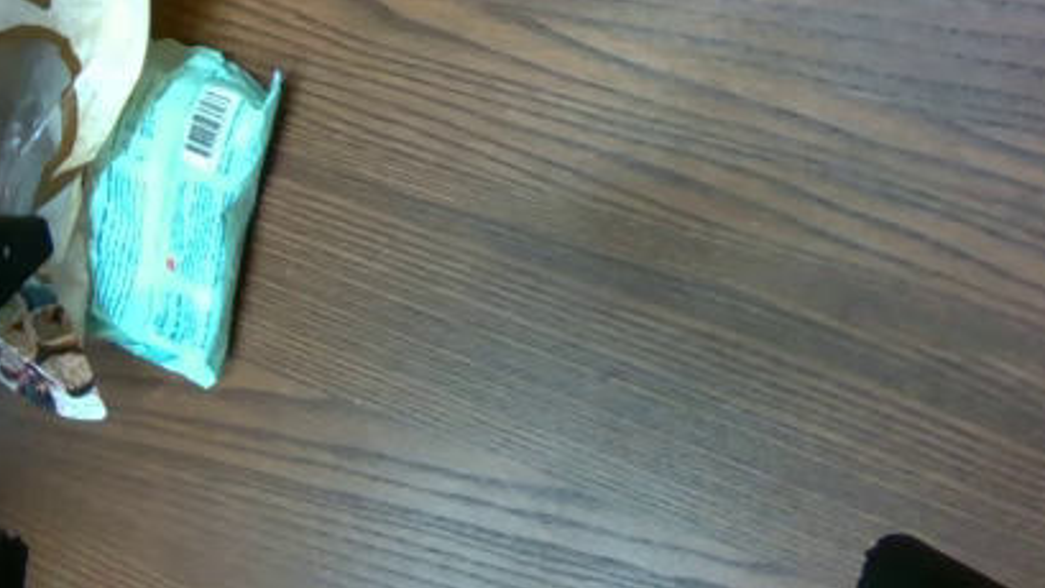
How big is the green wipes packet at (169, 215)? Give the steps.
True size ≈ 12.5 cm
Opposite edges: (140, 355), (204, 50)
Apparent size = √((204 − 140)² + (355 − 50)²) = 312 px
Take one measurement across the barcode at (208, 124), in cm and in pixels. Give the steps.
True size ≈ 2.6 cm
Opposite edges: (196, 156), (222, 90)
Apparent size = √((222 − 196)² + (156 − 90)²) = 71 px
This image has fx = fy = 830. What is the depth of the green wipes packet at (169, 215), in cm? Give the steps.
Depth = focal length × true size ÷ apparent size = 830 × 12.5 ÷ 312 = 33.3 cm
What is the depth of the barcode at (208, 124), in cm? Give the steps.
Depth = focal length × true size ÷ apparent size = 830 × 2.6 ÷ 71 = 30.4 cm
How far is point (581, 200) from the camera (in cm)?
29.2
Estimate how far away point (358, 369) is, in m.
0.33
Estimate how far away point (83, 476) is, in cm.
39.4
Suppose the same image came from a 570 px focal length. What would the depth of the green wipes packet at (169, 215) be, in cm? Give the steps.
Depth = focal length × true size ÷ apparent size = 570 × 12.5 ÷ 312 = 22.8 cm
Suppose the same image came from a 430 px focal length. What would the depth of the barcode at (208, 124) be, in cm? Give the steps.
Depth = focal length × true size ÷ apparent size = 430 × 2.6 ÷ 71 = 15.7 cm
